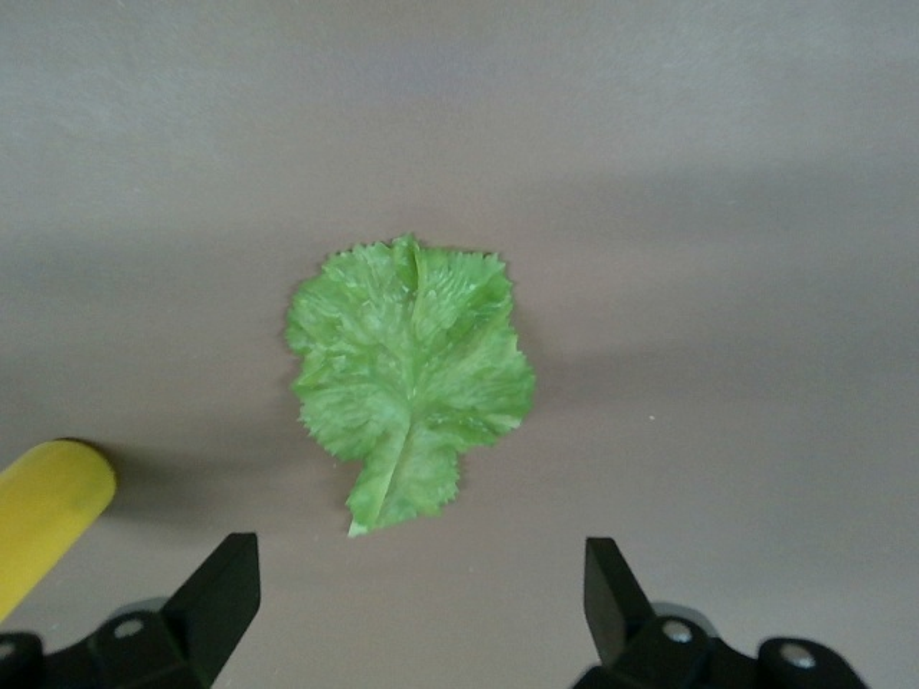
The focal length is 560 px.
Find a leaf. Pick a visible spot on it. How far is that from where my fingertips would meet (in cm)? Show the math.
Where the fingertips would meet: at (426, 549), depth ≈ 16.4 cm
Leaf: at (417, 376), depth ≈ 27.4 cm
Ahead = object depth - fingertip depth = 27.4 - 16.4 = 11.0 cm
Right of the fingertips ≈ -1.2 cm
Down from the fingertips ≈ -4.5 cm
Distance = sqrt(ahead^2 + right^2 + down^2) = sqrt(11.0^2 + (-1.2)^2 + (-4.5)^2) = 11.9 cm
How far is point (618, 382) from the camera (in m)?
0.297
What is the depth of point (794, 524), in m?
0.340
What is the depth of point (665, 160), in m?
0.257
